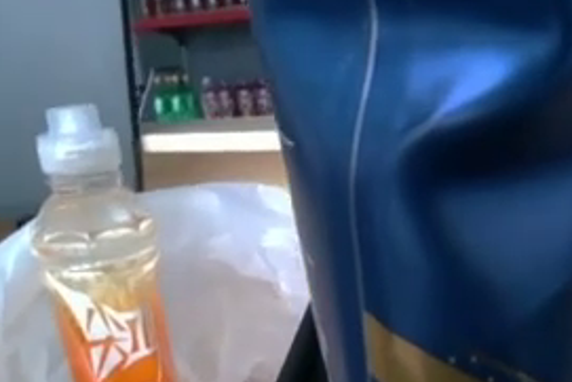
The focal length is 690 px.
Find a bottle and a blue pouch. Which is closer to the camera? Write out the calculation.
Bottle: at (93, 235), depth ≈ 35.0 cm
Blue pouch: at (465, 24), depth ≈ 4.9 cm
Depths: 4.9 < 35.0
Closer to the camera: blue pouch
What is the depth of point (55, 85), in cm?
70.7
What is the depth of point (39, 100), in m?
0.716
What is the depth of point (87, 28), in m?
0.680
